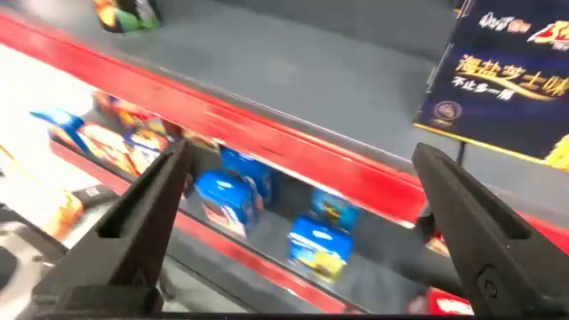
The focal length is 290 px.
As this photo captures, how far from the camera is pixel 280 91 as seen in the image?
0.261m

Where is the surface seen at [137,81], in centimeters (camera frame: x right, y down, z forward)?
(-14.6, -7.9, 28.9)

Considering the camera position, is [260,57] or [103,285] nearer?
[103,285]

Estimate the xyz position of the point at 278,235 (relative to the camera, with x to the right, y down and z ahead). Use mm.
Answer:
(-9, 156, 600)

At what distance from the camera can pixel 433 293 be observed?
0.434m

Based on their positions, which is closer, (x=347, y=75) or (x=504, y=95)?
(x=504, y=95)

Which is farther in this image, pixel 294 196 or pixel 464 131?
pixel 294 196

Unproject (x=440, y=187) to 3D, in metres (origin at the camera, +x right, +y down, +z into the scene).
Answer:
(0.056, 0.010, 0.102)

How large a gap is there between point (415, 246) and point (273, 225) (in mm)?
282

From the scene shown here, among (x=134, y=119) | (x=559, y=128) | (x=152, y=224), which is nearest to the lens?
(x=152, y=224)

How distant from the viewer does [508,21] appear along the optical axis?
15.7cm

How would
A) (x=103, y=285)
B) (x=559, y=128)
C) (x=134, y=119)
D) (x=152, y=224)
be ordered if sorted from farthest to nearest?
(x=134, y=119) > (x=559, y=128) > (x=152, y=224) > (x=103, y=285)

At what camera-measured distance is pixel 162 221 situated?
0.093 meters

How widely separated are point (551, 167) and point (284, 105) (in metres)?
0.202

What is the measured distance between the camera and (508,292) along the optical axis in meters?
0.071

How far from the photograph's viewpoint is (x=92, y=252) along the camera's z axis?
0.070m

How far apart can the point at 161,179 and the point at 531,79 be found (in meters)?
0.210

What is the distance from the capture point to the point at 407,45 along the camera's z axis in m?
0.299

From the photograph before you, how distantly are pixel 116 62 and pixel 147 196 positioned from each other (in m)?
0.263

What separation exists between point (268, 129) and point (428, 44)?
0.191 m

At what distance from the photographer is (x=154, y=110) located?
298 millimetres

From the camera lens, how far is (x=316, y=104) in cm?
25.0

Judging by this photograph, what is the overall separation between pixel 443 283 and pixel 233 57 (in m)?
0.536
